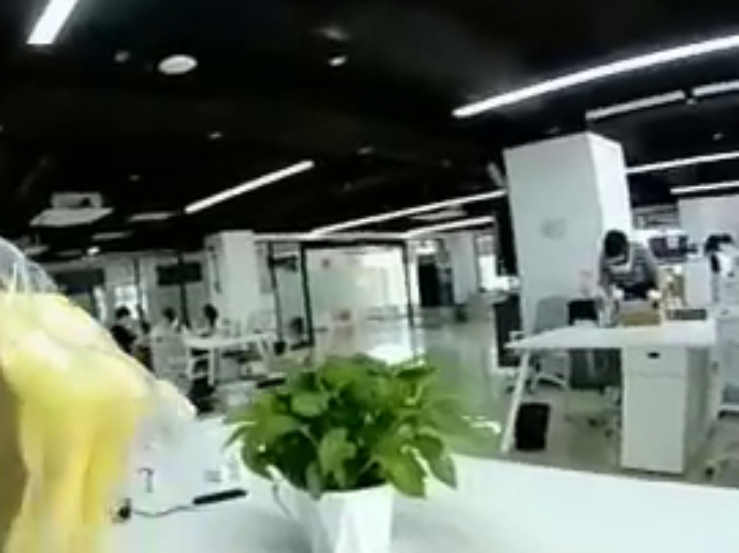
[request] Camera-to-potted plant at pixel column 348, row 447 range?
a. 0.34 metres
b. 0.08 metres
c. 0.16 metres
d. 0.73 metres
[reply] d.
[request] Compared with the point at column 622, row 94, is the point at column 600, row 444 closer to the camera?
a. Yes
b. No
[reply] a.
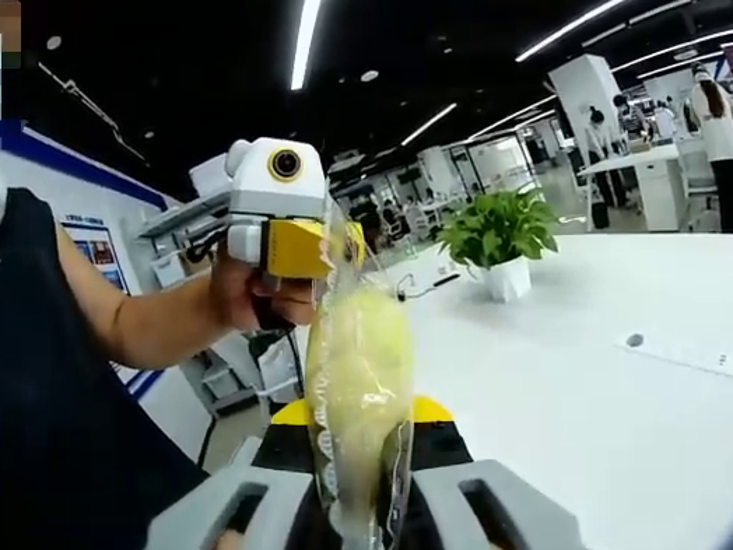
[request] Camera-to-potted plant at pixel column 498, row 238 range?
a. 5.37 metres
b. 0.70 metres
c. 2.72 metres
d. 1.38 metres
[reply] b.
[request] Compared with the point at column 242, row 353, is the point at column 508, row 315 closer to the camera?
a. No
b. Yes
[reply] b.
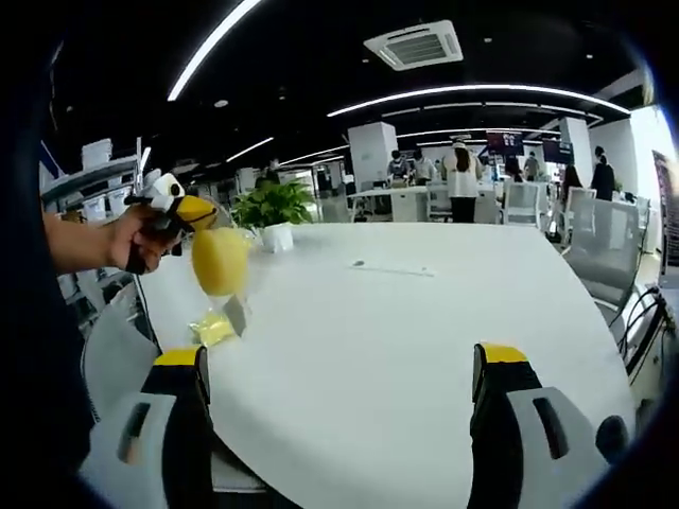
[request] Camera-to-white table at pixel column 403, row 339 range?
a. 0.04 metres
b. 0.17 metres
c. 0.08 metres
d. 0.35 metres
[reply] d.
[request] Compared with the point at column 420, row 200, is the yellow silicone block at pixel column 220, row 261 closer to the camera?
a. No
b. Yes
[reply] b.
